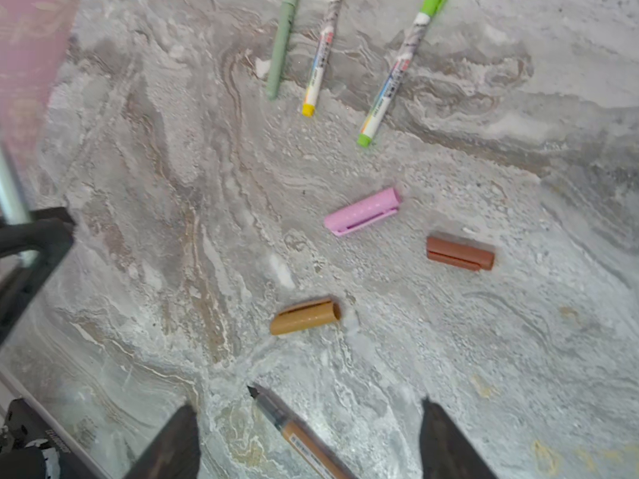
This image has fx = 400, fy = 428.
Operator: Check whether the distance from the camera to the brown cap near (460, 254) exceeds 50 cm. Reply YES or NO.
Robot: NO
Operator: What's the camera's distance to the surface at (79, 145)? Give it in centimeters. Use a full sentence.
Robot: Looking through the camera, the surface at (79, 145) is about 49.1 cm away.
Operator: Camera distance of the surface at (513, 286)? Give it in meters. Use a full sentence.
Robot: The estimated depth of the surface at (513, 286) from the camera is 0.248 m.
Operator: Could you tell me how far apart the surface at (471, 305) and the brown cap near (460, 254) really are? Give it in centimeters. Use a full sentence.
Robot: A straight line from the surface at (471, 305) to the brown cap near (460, 254) would be 3.1 cm long.
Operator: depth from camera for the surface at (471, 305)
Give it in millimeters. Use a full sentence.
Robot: The surface at (471, 305) lies at roughly 258 mm from the camera.
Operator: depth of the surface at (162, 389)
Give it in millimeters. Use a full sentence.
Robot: The surface at (162, 389) has a depth from the camera of 376 mm.
